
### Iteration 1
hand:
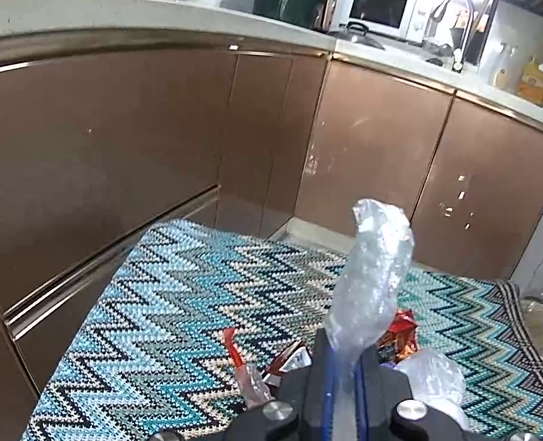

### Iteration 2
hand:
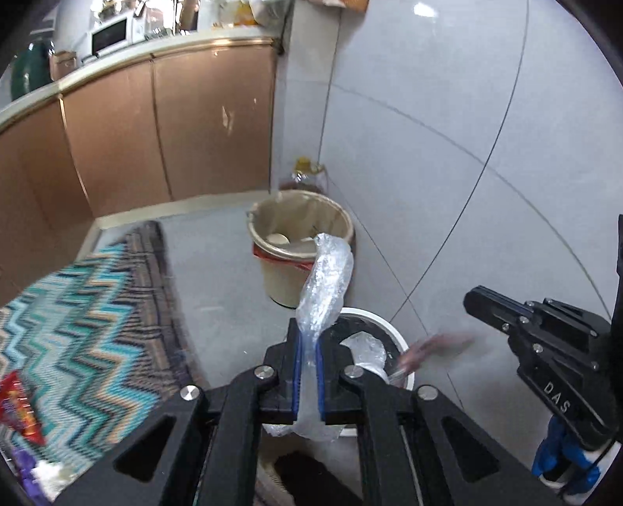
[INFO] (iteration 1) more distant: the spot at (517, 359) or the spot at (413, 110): spot at (413, 110)
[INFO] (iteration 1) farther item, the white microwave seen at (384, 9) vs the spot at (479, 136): white microwave seen at (384, 9)
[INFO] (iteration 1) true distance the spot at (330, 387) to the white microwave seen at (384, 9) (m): 1.830
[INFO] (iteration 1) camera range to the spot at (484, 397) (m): 0.339
